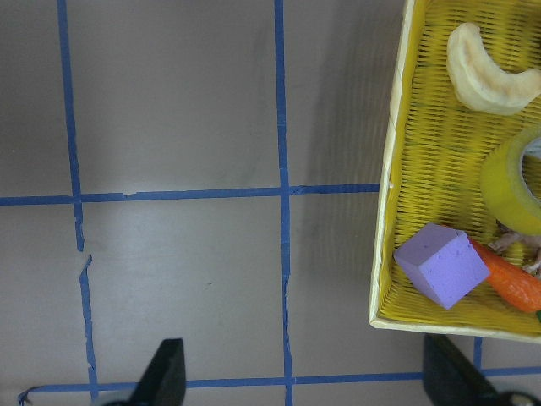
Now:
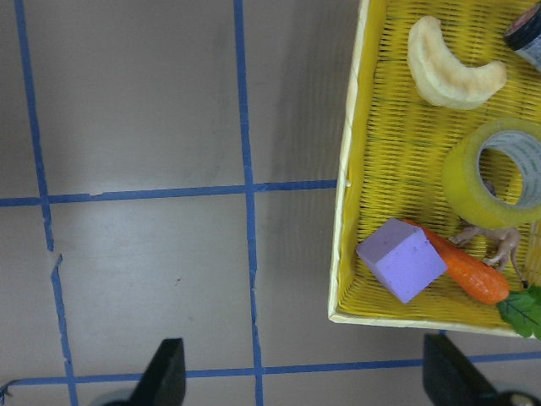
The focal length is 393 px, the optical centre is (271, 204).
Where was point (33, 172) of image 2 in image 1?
[67, 171]
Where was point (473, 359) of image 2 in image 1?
[509, 372]
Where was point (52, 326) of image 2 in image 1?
[77, 330]
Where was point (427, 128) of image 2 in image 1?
[464, 133]
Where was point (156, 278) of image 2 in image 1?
[187, 281]
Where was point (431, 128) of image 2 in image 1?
[468, 134]
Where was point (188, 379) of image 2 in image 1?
[218, 388]
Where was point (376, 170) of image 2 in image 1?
[413, 174]
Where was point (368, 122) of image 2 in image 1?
[406, 126]
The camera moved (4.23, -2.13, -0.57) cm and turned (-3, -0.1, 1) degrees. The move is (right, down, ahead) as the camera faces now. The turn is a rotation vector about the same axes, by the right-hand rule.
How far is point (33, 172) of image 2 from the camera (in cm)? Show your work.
In image 1: (67, 171)
Lens distortion: small
Without the rotation = (67, 171) rotated by (3, 0.1, -1) degrees = (66, 154)
Parallax in x = 66 − 33 = 33 px
Pixels from centre = 66 − 271 = -205 px
Depth = (focal length × move right − pixels from centre × move ahead) / parallax = (393 × 4.23 − (-205) × (-0.57)) / 33 = (1662.39 − 116.85) / 33 = 1545.54 / 33 = 46.8 cm
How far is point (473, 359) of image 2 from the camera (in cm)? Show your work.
In image 1: (509, 372)
Lens distortion: small
Without the rotation = (509, 372) rotated by (3, 0.1, -1) degrees = (508, 344)
Parallax in x = 508 − 473 = 35 px
Pixels from centre = 508 − 271 = 237 px
Depth = (focal length × move right − pixels from centre × move ahead) / parallax = (393 × 4.23 − 237 × (-0.57)) / 35 = (1662.39 − (-135.09)) / 35 = 1797.48 / 35 = 51.4 cm
